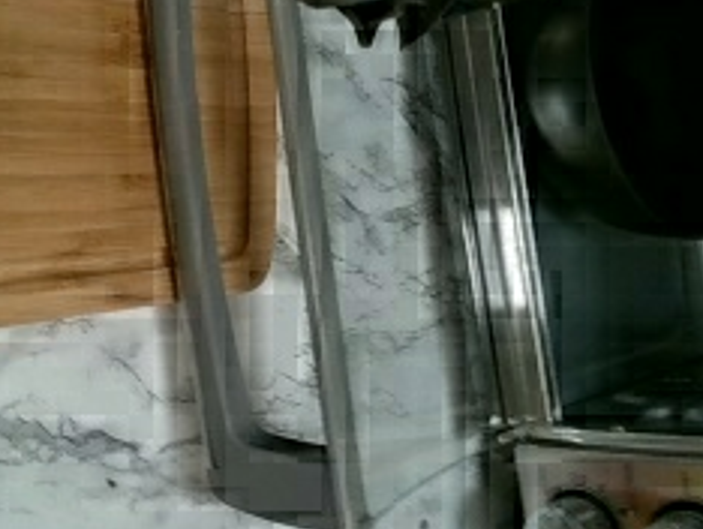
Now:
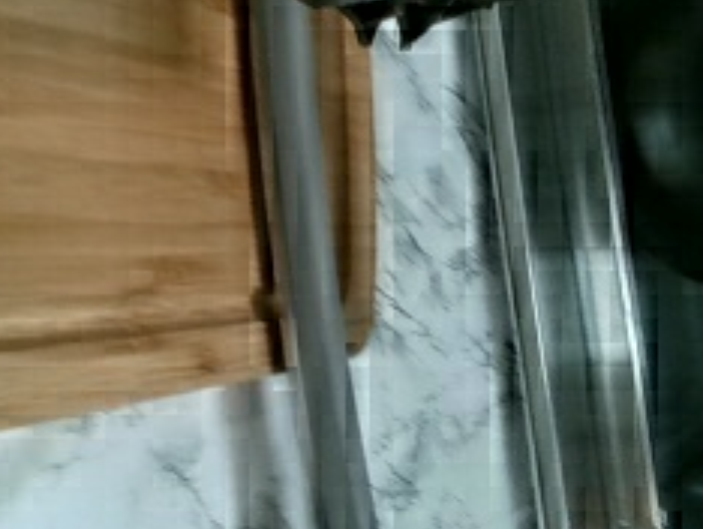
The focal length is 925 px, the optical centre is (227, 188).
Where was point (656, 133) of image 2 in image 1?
[551, 109]
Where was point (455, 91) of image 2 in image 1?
[398, 81]
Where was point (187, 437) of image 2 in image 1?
[127, 340]
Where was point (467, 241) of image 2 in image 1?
[407, 200]
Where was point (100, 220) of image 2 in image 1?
[41, 211]
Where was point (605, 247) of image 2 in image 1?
[510, 206]
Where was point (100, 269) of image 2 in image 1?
[41, 239]
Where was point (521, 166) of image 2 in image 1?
[447, 138]
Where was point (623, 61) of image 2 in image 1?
[527, 49]
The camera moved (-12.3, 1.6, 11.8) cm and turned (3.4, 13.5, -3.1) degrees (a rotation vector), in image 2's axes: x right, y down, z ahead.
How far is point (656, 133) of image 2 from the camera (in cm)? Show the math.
Match in image 1: (551, 109)
Lens distortion: small
Corrected for the turn = (551, 109) rotated by (-3.4, -13.5, 3.1) degrees = (323, 178)
Shift in x = 323 - 656 = -333 px
Pixels from centre = 323 - 227 = 96 px
Depth = (focal length × move right - pixels from centre × move ahead) / shift = (925 × (-12.3) - 96 × 11.8) / (-333) = (-11377.5 - 1132.8) / (-333) = -12510.3 / (-333) = 37.6 cm
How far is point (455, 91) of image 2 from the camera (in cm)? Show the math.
Match in image 1: (398, 81)
Lens distortion: small
Corrected for the turn = (398, 81) rotated by (-3.4, -13.5, 3.1) degrees = (182, 141)
Shift in x = 182 - 455 = -273 px
Pixels from centre = 182 - 227 = -45 px
Depth = (focal length × move right - pixels from centre × move ahead) / shift = (925 × (-12.3) - (-45) × 11.8) / (-273) = (-11377.5 - (-531)) / (-273) = -10846.5 / (-273) = 39.7 cm
